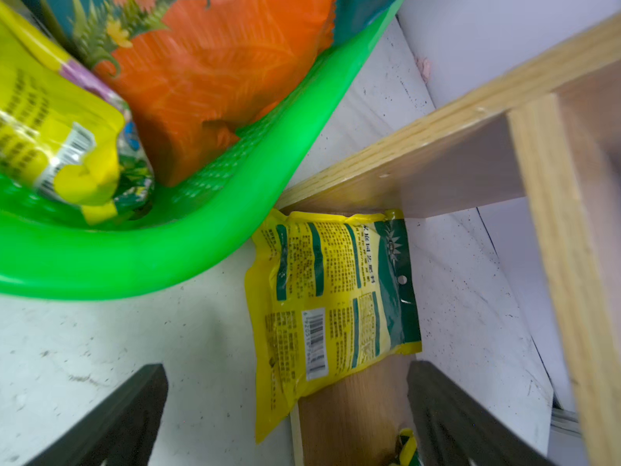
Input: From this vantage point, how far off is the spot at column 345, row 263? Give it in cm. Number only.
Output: 19.3
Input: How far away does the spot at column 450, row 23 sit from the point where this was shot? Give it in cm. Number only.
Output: 41.6
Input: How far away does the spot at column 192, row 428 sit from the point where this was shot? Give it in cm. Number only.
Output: 15.8
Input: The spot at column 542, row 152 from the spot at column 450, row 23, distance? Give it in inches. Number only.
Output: 17.7
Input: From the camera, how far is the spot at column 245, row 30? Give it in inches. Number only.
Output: 4.0
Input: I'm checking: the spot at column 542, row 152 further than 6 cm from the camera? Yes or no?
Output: yes
